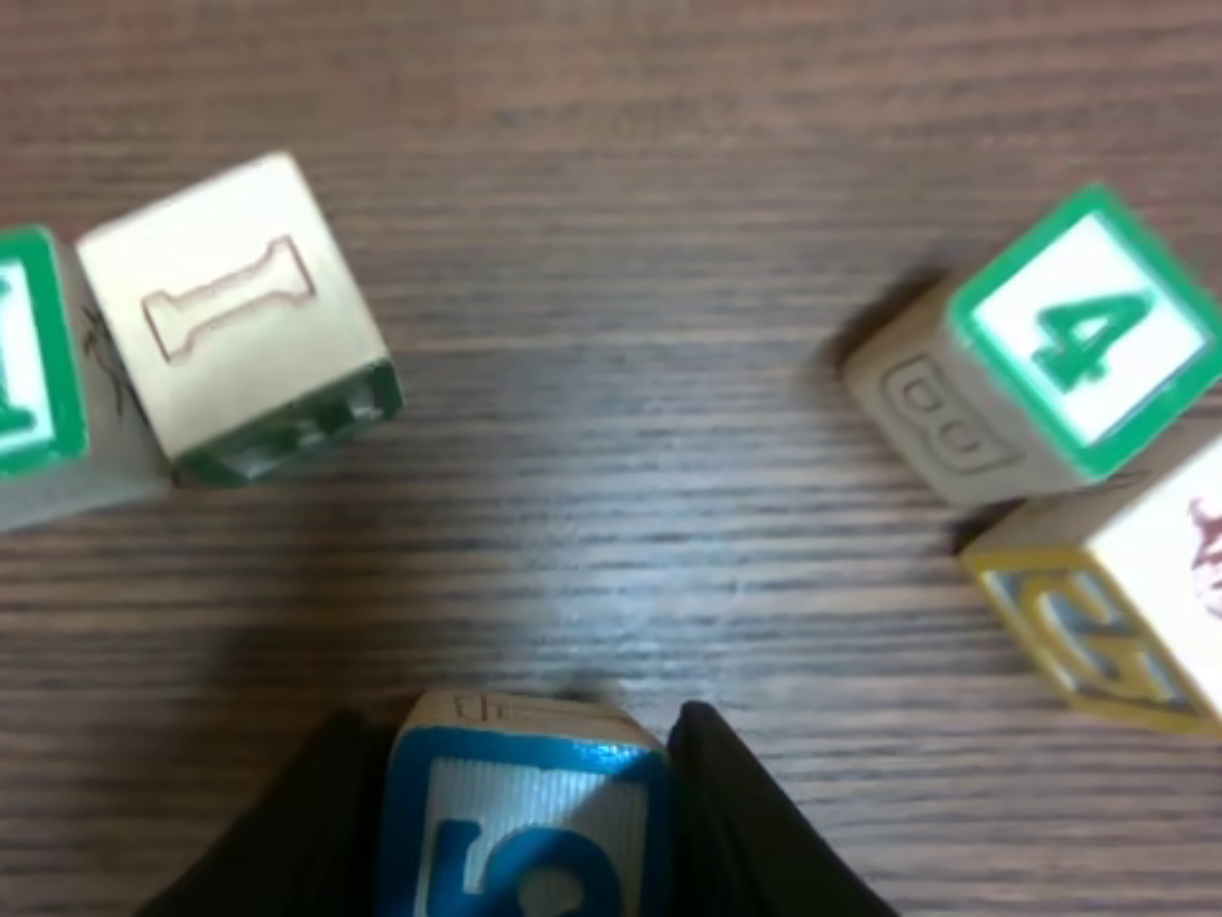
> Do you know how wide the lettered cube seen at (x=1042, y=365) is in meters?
Side to side, the width of the lettered cube seen at (x=1042, y=365) is about 0.030 m.
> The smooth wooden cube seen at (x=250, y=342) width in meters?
The span of the smooth wooden cube seen at (x=250, y=342) from edge to edge is 0.030 m.
